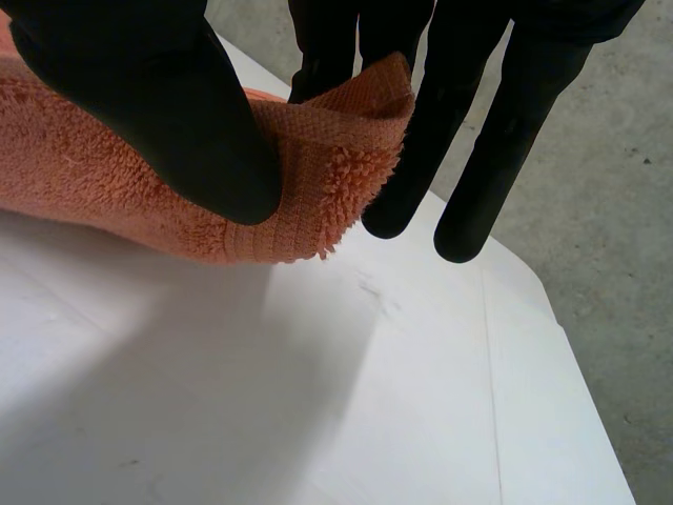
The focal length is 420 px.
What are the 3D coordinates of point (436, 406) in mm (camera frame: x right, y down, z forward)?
(63, 95, 250)

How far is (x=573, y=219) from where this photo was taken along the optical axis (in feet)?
2.02

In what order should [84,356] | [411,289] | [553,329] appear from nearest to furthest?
[84,356] < [411,289] < [553,329]

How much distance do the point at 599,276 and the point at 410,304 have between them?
1.542 feet

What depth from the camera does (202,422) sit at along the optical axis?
0.524ft

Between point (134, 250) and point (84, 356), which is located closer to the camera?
point (84, 356)

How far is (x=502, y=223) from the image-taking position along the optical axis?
2.122ft

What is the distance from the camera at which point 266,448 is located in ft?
0.55

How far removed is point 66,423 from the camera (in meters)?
0.13

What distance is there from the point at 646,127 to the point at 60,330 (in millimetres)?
678

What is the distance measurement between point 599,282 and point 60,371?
712 mm

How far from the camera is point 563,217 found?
0.62m

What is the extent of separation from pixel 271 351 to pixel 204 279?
0.05 m

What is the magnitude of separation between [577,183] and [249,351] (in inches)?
22.68

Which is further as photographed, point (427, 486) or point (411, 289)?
point (411, 289)

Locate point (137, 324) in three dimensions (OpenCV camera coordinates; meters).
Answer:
(-0.083, 0.032, 0.176)

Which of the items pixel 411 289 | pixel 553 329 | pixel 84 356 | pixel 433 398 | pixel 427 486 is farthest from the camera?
pixel 553 329

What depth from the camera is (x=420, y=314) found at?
32.4 centimetres

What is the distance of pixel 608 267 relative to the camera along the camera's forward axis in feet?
2.06

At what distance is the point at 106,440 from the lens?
13.6 centimetres

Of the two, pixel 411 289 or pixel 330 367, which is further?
pixel 411 289

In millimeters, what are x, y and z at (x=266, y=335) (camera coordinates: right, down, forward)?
(-34, 44, 215)

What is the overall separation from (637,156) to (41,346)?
685 mm
